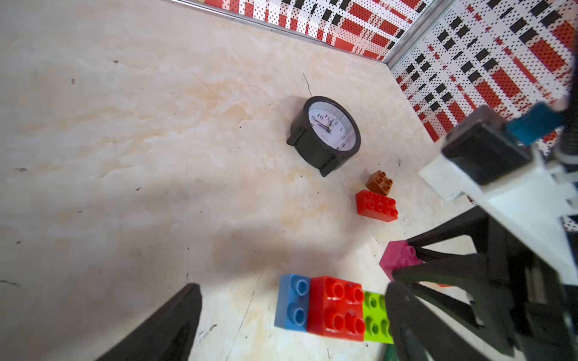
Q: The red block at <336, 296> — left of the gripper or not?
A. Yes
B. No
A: B
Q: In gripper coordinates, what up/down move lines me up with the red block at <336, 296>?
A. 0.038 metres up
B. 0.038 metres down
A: B
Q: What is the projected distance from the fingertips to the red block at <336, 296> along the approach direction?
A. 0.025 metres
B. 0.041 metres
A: A
